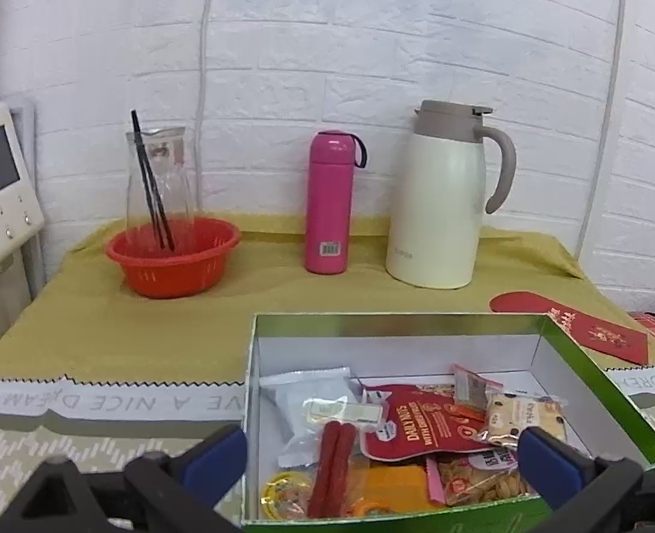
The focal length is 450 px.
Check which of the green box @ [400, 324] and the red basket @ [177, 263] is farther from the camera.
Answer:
The red basket.
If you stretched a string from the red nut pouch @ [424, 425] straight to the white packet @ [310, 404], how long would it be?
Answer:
8.5 centimetres.
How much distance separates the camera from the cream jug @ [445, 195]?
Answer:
57.5 centimetres.
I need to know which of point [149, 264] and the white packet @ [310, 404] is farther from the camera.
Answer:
Point [149, 264].
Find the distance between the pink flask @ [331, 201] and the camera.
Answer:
61.0 centimetres.
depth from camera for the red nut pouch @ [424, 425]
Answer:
30.3 centimetres.
